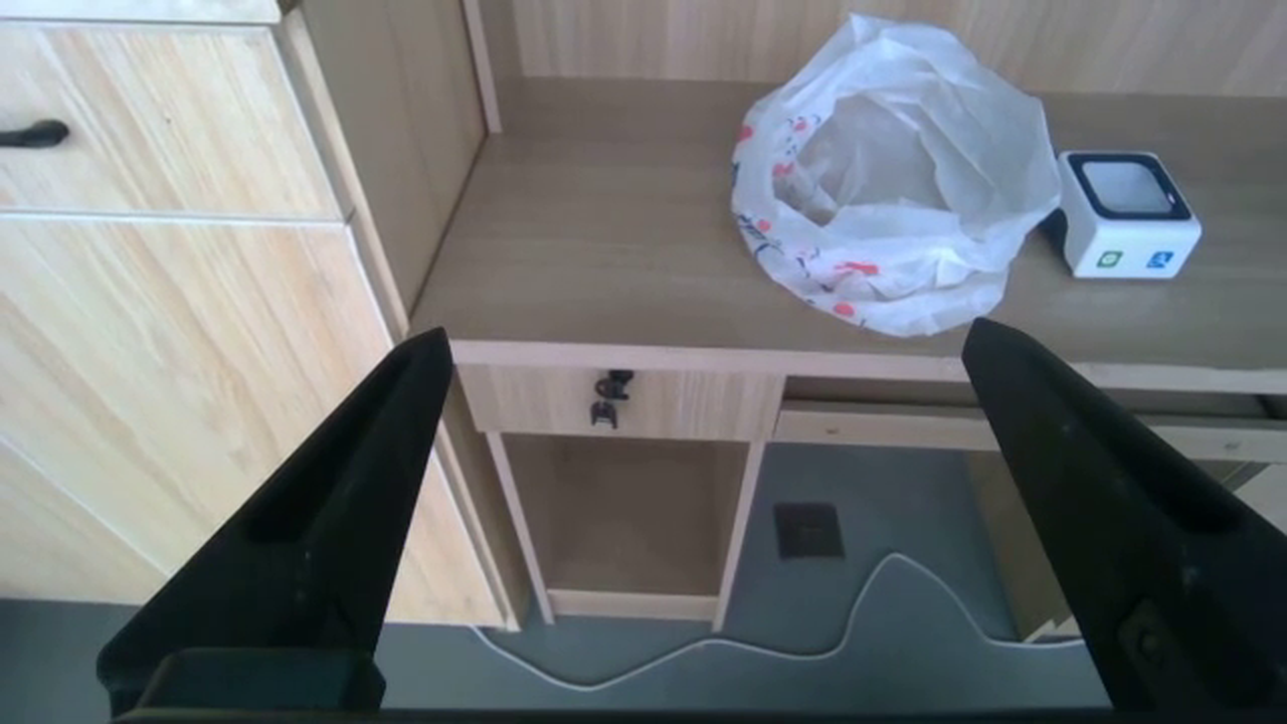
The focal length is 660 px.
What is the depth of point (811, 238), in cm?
52.5
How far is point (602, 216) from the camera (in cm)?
63.8
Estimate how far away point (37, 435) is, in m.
0.65
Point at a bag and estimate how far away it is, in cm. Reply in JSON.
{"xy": [895, 173], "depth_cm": 67.4}
